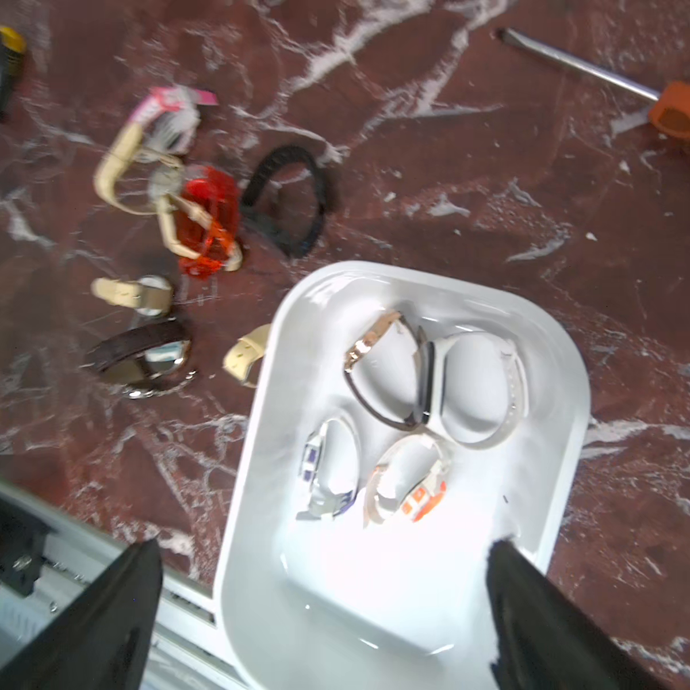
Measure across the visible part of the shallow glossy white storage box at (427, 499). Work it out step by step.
Physical size: about 16.6 cm
Endpoints: (241, 457), (557, 529)
Size in the image = sqrt((557 - 241)^2 + (529 - 457)^2) = 324 px
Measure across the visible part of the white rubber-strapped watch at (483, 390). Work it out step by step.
Physical size: about 5.8 cm
Endpoints: (431, 386), (527, 394)
Size in the image = sqrt((527 - 431)^2 + (394 - 386)^2) = 96 px
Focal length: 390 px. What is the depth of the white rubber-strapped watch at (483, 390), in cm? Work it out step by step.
Depth = focal length * physical size / size in the image = 390 * 5.8 / 96 = 23.6 cm
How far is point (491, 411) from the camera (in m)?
0.24
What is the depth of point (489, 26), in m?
0.25
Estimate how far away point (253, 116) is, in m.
0.31
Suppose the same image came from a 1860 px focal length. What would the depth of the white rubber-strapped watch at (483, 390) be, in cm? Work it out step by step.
Depth = focal length * physical size / size in the image = 1860 * 5.8 / 96 = 112.4 cm
